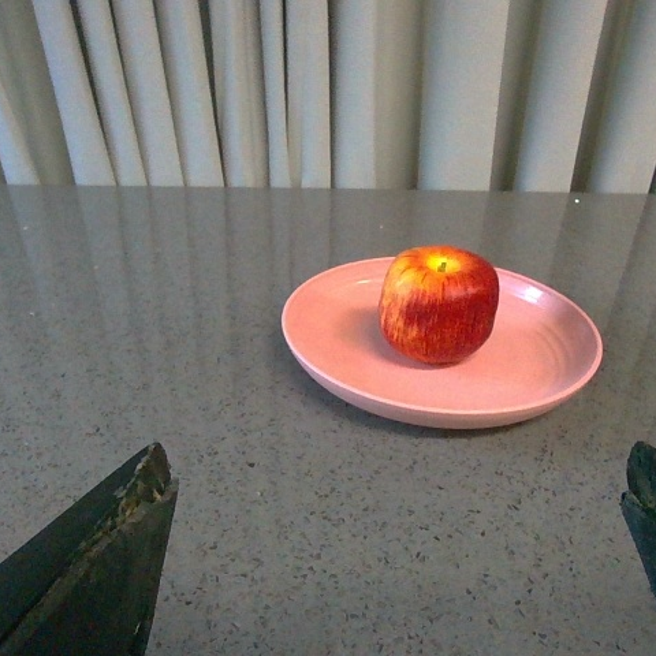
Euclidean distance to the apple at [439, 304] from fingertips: 0.21 metres
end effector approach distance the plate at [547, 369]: 0.20 metres
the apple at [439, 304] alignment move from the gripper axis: 0.05 metres right, then 0.07 metres down
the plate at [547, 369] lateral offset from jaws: 0.12 metres right
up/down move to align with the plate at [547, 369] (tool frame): 0.11 metres down
